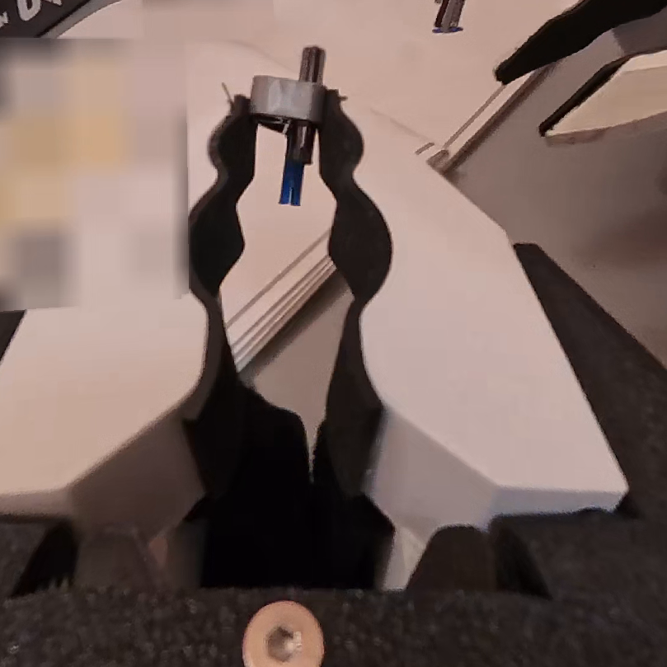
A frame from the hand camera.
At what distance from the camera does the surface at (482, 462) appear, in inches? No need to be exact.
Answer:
3 in.
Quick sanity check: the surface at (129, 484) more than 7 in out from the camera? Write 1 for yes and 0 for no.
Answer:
0
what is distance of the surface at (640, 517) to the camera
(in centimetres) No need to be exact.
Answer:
7 cm.
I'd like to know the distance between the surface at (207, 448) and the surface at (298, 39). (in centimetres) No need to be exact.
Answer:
29 cm.
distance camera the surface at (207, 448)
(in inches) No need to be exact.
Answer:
3 in.
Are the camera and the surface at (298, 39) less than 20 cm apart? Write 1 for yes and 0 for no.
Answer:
0
